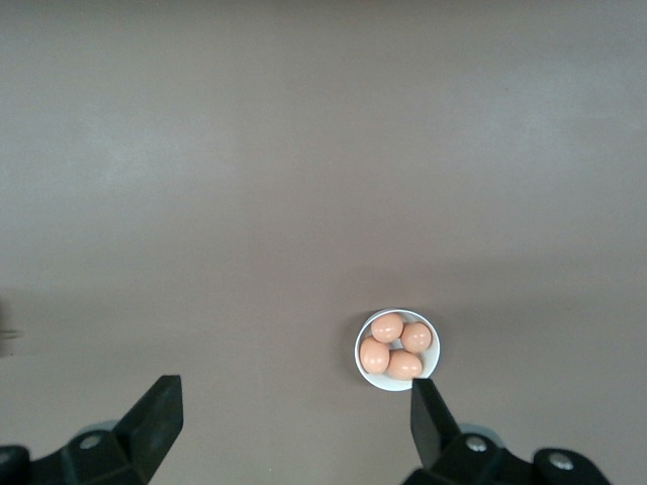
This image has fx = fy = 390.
Prompt: Quick check: width of the topmost egg at (385, 327)? Roughly is fine.
Response: 0.04 m.

Prompt: Estimate the camera's range to the bowl at (430, 358). Roughly is fine.
Response: 0.56 m.

Prompt: Width of the brown egg at (374, 353) please. Roughly is fine.
Response: 0.04 m.

Prompt: Can you tell how far the topmost egg at (385, 327) is from the camera? Roughly is fine.
Response: 0.54 m.

